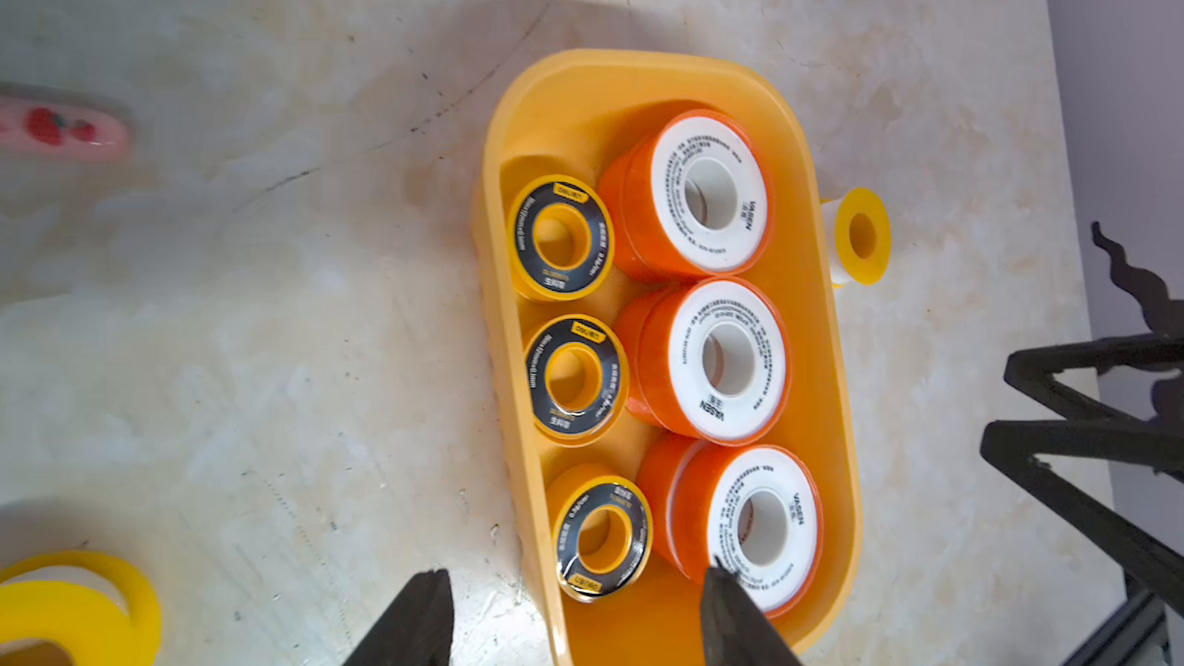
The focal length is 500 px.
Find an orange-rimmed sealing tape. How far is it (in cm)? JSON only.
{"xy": [686, 191], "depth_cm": 23.5}
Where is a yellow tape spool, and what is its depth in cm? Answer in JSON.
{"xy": [854, 216], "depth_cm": 31.8}
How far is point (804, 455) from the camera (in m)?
0.25
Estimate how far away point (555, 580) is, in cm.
16.7
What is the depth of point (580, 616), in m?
0.22
